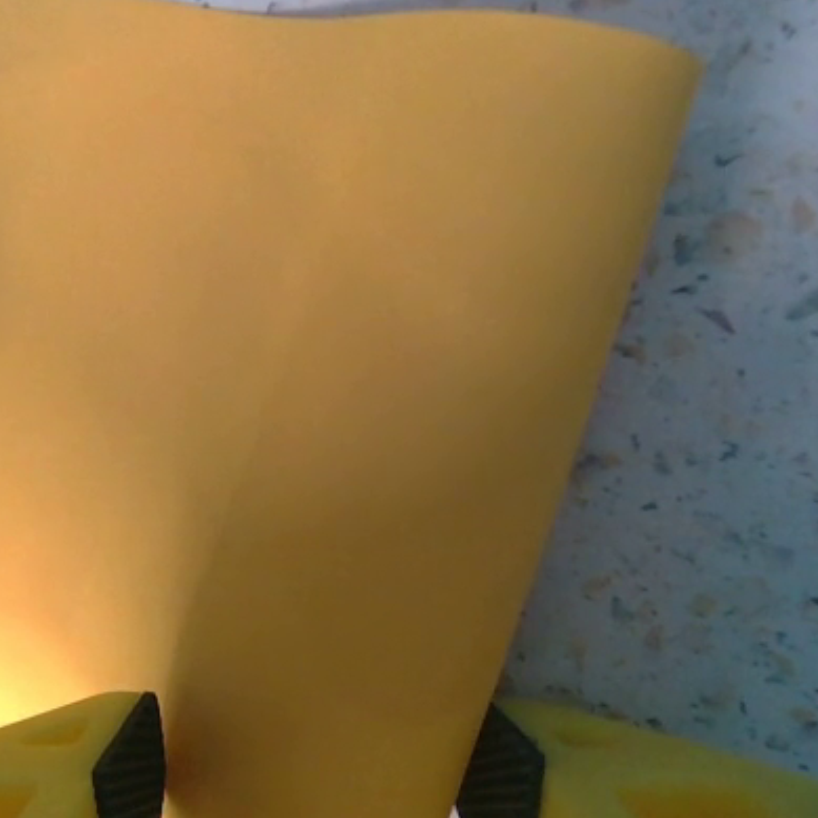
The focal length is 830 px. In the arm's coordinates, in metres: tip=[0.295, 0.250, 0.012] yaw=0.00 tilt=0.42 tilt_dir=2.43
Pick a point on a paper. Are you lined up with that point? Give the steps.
Paper: pixel (244, 301)
Spot straight below the gripper: (318, 732)
Error right in the picture ≈ -0.008 m
Error up in the picture ≈ 0.048 m
Picture right, in the arm's axes = (cos(yaw), sin(yaw)) = (cos(0.00), sin(0.00)) = (1.000, 0.000)
Picture up, in the arm's axes = (-sin(yaw), cos(yaw)) = (0.000, 1.000)
Move = error right * picture right + error up * picture up = -0.008 * (1.000, 0.000) + 0.048 * (0.000, 1.000) = (-0.008, 0.048) m
Goal = tip + move = (0.295, 0.250) + (-0.008, 0.048) = (0.287, 0.298) m
Length of the move = sqrt((-0.008)^2 + 0.048^2) = 0.049 m
Lined up (within 0.02 m)? 0.049 >= 0.02, so no
